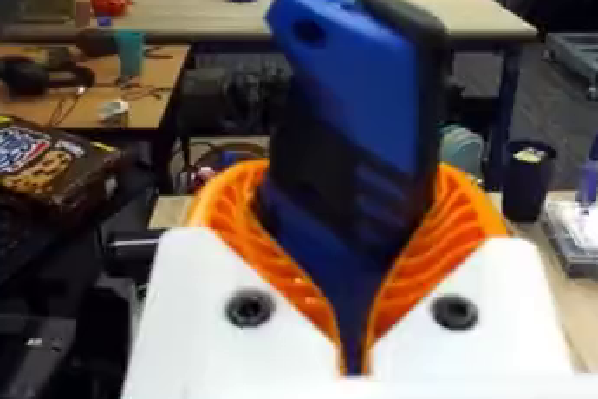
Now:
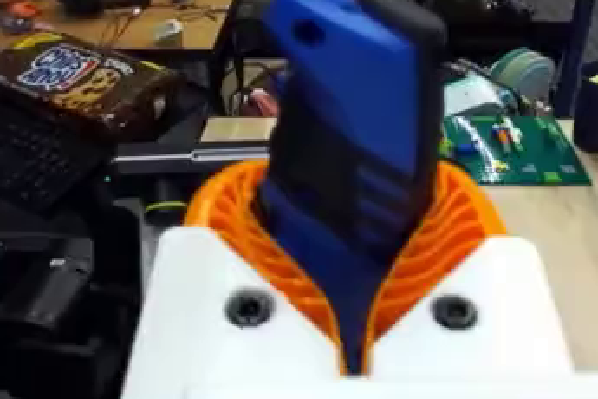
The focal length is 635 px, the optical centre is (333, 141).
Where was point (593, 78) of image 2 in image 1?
[517, 155]
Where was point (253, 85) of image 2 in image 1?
[200, 164]
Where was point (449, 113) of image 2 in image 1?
hidden
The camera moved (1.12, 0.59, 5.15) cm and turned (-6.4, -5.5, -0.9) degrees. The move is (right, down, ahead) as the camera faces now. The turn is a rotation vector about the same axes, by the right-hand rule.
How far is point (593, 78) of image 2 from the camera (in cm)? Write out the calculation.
Match in image 1: (517, 155)
Lens distortion: small
With the camera's turn undone = (517, 155) rotated by (6.4, 5.5, 0.9) degrees = (586, 87)
Shift in y = 87 − 78 = 9 px, too small to triangulate
Estimated depth ≈ 80.5 cm
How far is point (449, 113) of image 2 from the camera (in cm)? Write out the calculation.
Match in image 1: hidden, so can't triangulate
Estimated depth ≈ 91.6 cm
